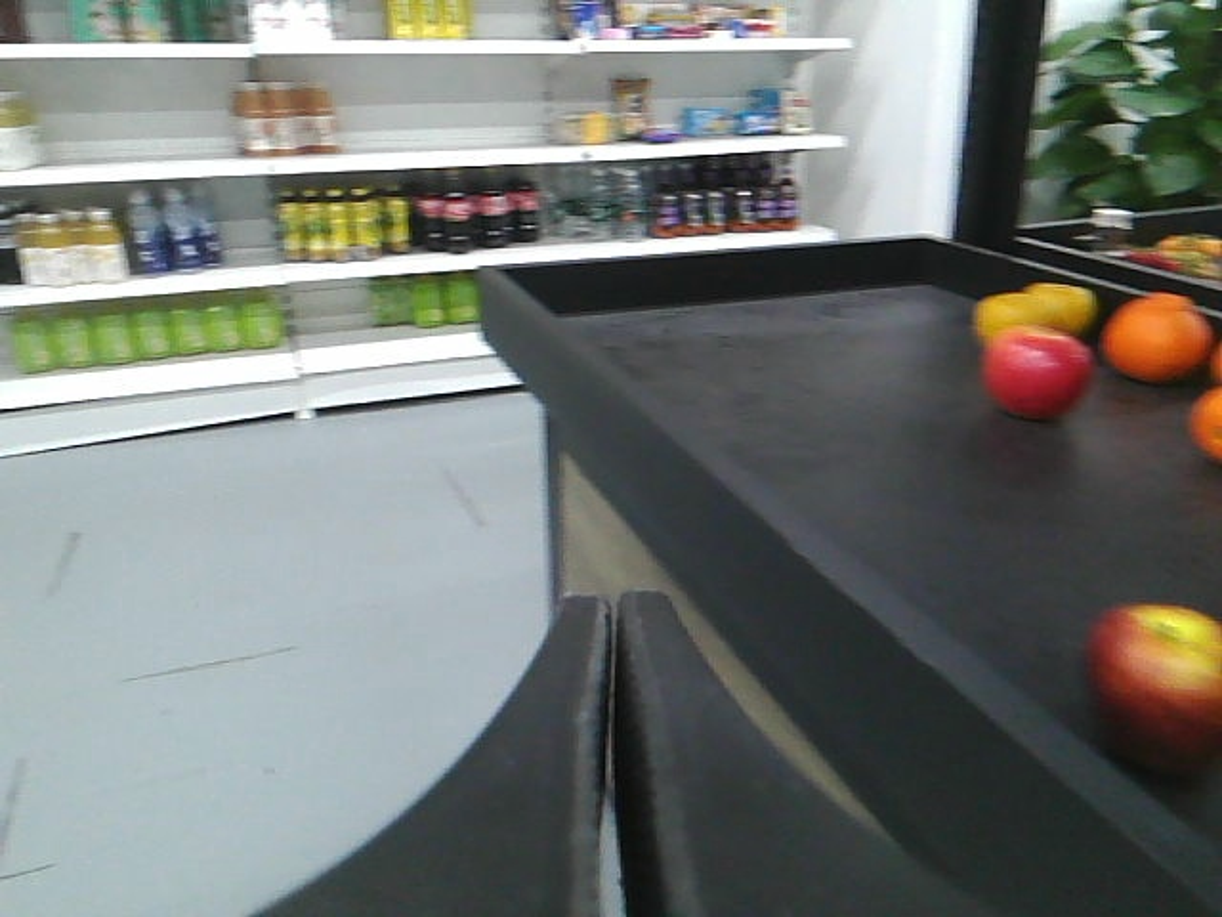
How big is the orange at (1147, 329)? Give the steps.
Actual size: about 9.9 cm
Opposite edges: (1123, 305), (1189, 371)
Apparent size = sqrt((1189 - 1123)^2 + (371 - 305)^2) = 93 px
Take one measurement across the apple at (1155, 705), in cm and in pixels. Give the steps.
Actual size: about 8.3 cm
Opposite edges: (1155, 604), (1155, 770)
Apparent size = 770 - 604 = 166 px
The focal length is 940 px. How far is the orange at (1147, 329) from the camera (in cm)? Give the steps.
Distance = focal length * actual size / apparent size = 940 * 9.9 / 93 = 100.1 cm
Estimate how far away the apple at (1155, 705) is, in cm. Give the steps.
Distance = focal length * actual size / apparent size = 940 * 8.3 / 166 = 47.0 cm
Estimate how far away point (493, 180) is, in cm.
299.7
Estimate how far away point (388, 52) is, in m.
2.62
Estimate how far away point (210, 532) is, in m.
2.13
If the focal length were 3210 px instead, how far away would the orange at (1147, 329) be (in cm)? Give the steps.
Distance = focal length * actual size / apparent size = 3210 * 9.9 / 93 = 341.7 cm
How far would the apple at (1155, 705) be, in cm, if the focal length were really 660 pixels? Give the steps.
Distance = focal length * actual size / apparent size = 660 * 8.3 / 166 = 33.0 cm
